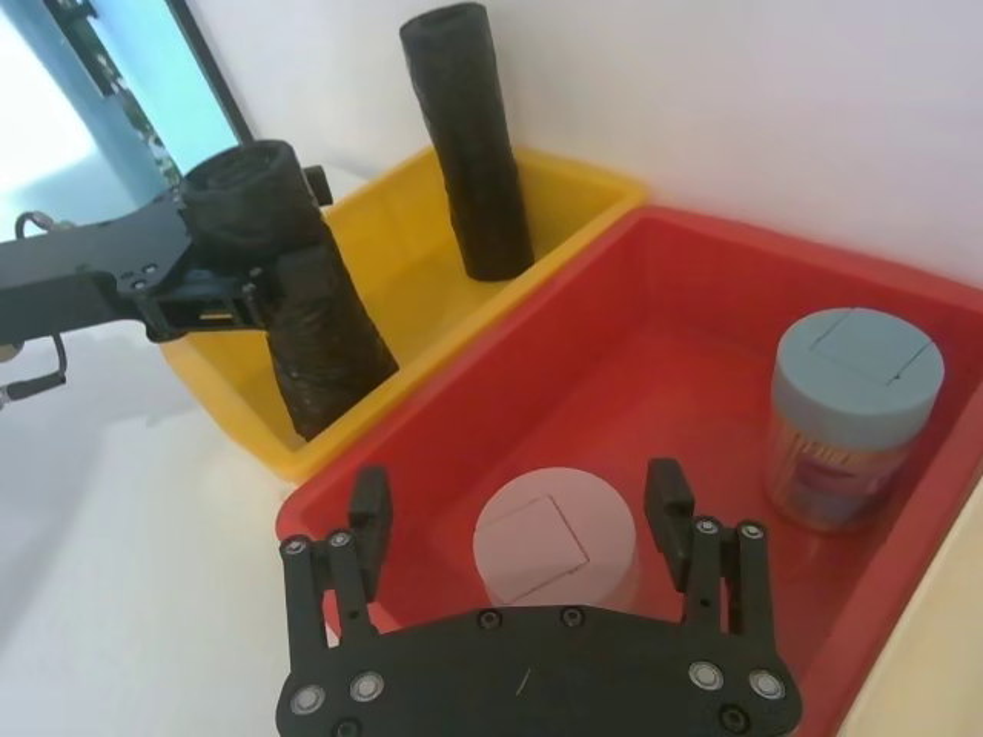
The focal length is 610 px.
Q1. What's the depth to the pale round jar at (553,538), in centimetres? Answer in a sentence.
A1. The pale round jar at (553,538) is at a depth of 17.8 cm.

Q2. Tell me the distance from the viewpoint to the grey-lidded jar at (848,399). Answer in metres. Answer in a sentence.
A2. Along the camera's viewing axis, the grey-lidded jar at (848,399) is 0.189 m out.

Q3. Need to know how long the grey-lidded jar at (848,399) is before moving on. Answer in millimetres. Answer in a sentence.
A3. The real-world length of the grey-lidded jar at (848,399) comes to approximately 87 mm.

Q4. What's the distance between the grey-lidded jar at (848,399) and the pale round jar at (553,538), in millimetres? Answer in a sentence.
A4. Taking depth into account, the grey-lidded jar at (848,399) and the pale round jar at (553,538) are 103 mm apart.

